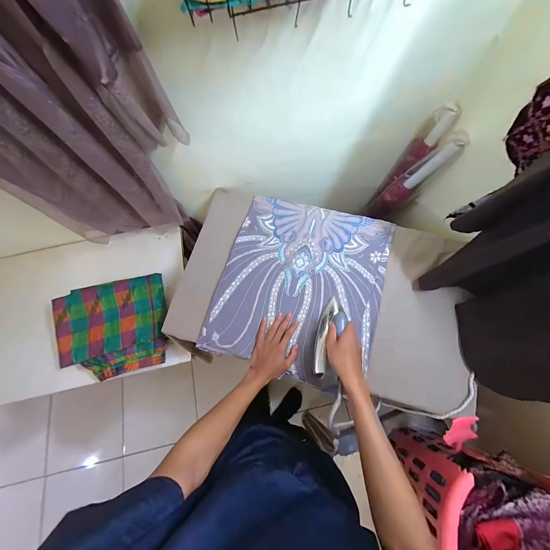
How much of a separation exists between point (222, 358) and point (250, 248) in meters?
0.963

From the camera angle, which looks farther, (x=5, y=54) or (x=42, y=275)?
(x=42, y=275)

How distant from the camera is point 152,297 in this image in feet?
2.421

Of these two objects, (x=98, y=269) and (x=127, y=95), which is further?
(x=98, y=269)

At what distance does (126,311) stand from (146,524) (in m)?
0.588

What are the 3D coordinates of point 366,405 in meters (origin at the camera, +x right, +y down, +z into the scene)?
(0.159, 0.225, 0.417)

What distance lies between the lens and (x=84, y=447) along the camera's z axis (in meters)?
1.501

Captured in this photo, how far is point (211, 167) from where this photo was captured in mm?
662

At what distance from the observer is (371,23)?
46.4 cm

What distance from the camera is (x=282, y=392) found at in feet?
4.305

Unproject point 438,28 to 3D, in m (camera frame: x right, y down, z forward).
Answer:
(0.383, -0.575, 0.563)

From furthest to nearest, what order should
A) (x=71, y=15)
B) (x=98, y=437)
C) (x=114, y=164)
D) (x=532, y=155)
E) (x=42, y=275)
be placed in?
(x=98, y=437) → (x=42, y=275) → (x=114, y=164) → (x=532, y=155) → (x=71, y=15)

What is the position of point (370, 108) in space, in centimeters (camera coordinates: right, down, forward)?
(28.0, -48.9, 70.9)

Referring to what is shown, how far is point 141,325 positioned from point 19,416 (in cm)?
127.0

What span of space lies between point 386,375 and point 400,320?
6.71 inches

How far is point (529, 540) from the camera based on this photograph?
443 mm

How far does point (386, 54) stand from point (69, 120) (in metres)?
0.746

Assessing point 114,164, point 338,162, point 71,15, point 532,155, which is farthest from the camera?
point 338,162

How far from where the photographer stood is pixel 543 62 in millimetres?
505

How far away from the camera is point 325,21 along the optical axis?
43.5 centimetres

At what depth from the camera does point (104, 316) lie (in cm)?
71.4

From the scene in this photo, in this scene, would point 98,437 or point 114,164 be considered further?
point 98,437

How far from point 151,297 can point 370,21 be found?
83.3 cm
